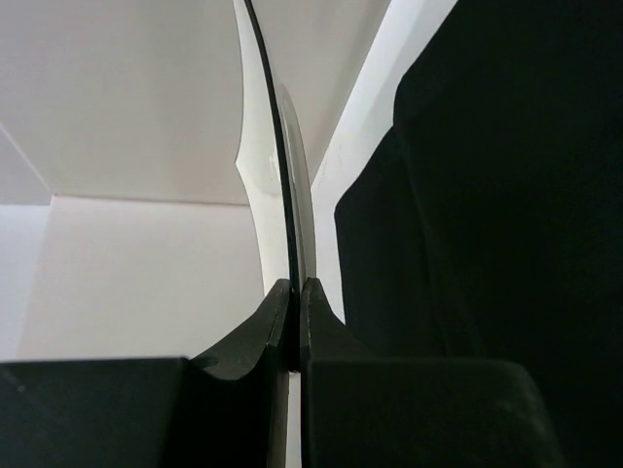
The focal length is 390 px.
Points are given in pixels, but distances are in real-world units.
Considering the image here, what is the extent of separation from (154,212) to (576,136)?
82.3 cm

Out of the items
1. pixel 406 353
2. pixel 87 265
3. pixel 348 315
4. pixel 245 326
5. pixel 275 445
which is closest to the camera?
pixel 275 445

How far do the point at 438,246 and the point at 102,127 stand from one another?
570 mm

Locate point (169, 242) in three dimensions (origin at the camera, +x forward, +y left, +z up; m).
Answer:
(0.839, 0.314, -0.012)

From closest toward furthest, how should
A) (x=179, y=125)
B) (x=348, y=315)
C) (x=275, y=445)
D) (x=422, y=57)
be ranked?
(x=275, y=445) < (x=422, y=57) < (x=348, y=315) < (x=179, y=125)

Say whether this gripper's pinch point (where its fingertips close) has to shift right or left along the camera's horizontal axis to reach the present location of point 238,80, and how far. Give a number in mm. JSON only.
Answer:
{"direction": "left", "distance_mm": 102}

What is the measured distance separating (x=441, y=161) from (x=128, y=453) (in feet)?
1.021

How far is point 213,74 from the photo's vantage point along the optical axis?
53.8cm

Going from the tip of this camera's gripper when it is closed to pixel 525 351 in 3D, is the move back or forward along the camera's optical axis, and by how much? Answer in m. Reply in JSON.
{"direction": "forward", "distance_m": 0.068}

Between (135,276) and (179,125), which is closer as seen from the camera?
(179,125)

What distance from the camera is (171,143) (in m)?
0.672

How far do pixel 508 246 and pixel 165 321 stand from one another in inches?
27.72

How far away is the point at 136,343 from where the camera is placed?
74.7 cm

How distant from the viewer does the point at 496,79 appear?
0.250 metres

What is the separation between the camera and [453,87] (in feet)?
0.963

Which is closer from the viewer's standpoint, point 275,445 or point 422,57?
point 275,445

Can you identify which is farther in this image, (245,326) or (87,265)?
(87,265)

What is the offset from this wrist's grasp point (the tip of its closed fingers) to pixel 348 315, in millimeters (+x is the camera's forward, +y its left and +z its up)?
(374, -53, -87)

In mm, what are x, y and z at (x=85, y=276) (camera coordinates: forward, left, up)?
(771, 461, -80)

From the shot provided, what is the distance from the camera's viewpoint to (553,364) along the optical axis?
19.8 centimetres

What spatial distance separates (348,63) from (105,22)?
1.019 feet

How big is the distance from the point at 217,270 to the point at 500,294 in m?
0.686

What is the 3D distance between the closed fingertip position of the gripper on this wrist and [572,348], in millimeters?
143

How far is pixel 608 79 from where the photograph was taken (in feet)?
0.585

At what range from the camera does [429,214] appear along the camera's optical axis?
0.324 meters

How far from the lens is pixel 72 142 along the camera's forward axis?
2.126 ft

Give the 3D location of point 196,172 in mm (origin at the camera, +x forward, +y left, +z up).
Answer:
(759, 232, 128)
